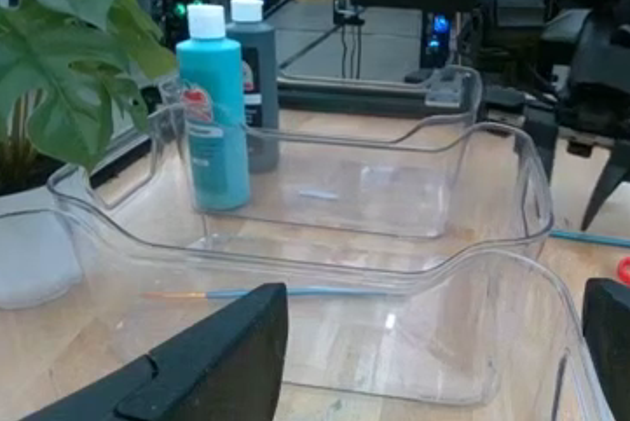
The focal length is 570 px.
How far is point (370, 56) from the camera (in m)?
1.329
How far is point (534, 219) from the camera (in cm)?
29.4
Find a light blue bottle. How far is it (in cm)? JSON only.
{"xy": [210, 62], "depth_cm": 43.2}
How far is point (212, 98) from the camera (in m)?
0.446
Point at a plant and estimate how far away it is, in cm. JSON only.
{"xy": [16, 70], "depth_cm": 25.9}
